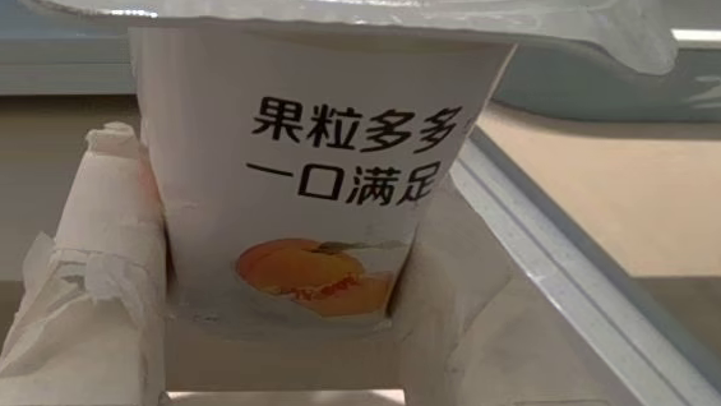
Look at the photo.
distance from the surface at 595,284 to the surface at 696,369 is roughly 4.4 centimeters
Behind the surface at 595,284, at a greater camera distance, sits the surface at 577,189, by 16.7 centimeters.
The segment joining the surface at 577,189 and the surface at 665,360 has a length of 20.2 centimeters.
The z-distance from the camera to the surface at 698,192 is 49.8 centimeters.
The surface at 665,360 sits 29.2 centimeters from the camera.
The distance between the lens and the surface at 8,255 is 37.9 centimeters.
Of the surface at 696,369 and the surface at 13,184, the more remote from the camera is the surface at 13,184.
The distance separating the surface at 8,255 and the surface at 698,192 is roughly 37.2 centimeters.
